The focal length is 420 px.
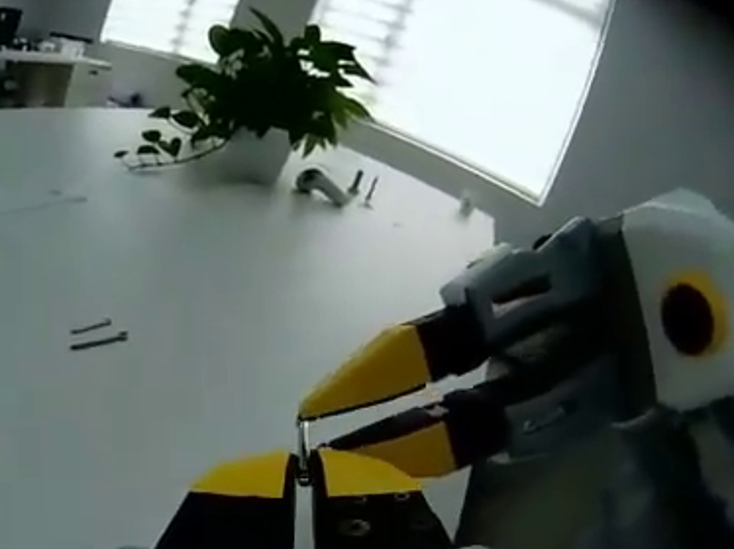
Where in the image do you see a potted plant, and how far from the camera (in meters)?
(258, 87), 0.729 meters

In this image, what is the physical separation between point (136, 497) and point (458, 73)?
2.561m

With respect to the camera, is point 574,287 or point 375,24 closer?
point 574,287

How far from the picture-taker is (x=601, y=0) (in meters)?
1.823

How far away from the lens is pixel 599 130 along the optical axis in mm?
2062

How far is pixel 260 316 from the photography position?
1.367 feet

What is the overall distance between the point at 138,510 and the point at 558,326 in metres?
0.236

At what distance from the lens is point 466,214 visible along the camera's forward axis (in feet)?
5.165

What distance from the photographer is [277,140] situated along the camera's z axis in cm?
80.4

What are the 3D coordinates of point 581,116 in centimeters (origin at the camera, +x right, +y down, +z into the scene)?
(129.5, -89.7, 207.6)

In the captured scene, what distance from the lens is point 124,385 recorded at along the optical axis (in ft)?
0.845

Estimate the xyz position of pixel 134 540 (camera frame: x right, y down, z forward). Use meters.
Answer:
(-0.119, 0.148, 0.165)

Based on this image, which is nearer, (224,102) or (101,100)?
(224,102)

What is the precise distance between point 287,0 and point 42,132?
233.2cm

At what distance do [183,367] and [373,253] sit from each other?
0.473m

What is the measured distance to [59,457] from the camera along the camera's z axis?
0.591 ft

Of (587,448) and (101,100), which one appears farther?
(101,100)

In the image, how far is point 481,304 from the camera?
0.461ft
